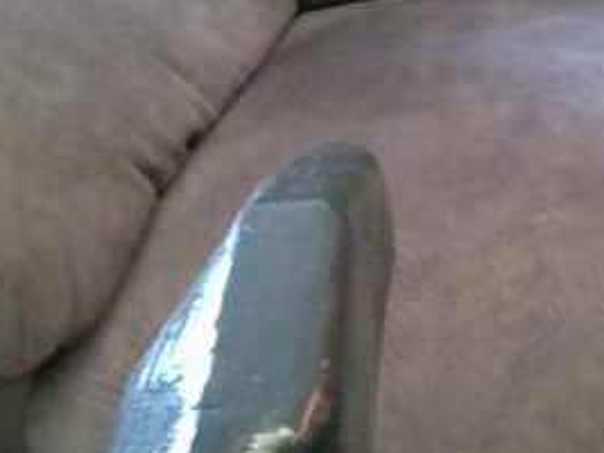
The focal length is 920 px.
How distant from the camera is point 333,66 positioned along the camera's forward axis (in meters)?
0.643

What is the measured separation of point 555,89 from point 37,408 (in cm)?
34.3

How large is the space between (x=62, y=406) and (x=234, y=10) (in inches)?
14.06

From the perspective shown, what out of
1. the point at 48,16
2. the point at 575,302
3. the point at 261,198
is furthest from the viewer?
the point at 48,16

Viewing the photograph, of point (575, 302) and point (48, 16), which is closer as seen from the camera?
point (575, 302)

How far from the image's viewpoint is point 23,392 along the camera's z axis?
1.497 ft

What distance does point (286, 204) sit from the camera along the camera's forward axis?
0.244 feet

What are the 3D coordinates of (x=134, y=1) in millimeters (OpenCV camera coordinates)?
(-106, -144, 593)

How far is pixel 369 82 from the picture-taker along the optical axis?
605 mm

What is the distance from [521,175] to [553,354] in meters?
0.111

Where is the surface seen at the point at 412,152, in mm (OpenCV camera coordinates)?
(63, -43, 516)

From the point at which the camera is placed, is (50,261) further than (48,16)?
No

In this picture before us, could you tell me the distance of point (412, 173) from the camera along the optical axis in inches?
19.68

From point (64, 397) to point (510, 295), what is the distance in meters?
0.217

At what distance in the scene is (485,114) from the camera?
0.536 meters

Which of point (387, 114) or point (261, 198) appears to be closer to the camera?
point (261, 198)

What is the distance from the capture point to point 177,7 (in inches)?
24.71

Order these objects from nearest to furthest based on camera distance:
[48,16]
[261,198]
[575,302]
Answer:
[261,198]
[575,302]
[48,16]

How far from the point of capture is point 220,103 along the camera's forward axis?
0.621 metres

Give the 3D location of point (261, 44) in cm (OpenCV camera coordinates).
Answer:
(-3.2, -14.3, 71.6)

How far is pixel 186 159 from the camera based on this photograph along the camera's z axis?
22.20 inches

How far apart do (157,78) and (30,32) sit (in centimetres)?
8.0

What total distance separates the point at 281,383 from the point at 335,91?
555 millimetres
